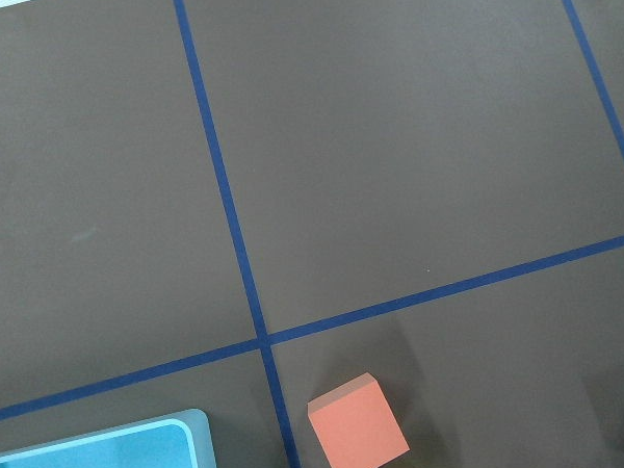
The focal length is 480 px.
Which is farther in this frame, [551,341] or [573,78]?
[573,78]

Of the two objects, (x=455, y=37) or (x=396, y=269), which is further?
(x=455, y=37)

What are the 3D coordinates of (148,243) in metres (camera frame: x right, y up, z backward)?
(-0.158, -0.010, -0.467)

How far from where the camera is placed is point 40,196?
47.2 cm

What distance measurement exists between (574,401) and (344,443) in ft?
0.759

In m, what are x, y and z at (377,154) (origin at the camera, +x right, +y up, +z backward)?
(0.065, 0.080, -0.487)

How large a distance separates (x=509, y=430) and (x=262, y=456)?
0.229 m

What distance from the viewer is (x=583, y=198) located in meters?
0.484

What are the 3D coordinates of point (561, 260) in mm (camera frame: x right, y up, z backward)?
(244, -26, -473)

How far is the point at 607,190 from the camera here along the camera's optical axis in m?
0.486

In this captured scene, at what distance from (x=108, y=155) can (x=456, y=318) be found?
1.231 ft

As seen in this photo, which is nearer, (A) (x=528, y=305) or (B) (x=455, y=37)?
(A) (x=528, y=305)

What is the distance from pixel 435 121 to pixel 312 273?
20.0 centimetres

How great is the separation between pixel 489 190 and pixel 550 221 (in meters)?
0.067

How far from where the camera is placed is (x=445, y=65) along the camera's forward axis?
0.505 meters

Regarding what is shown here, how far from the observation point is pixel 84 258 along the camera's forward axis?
1.518ft

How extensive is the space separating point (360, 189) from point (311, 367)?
0.586ft

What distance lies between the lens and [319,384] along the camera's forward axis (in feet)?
1.468

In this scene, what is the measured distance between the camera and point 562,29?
515 mm

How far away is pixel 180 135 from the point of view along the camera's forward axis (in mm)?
485

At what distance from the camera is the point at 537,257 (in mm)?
473
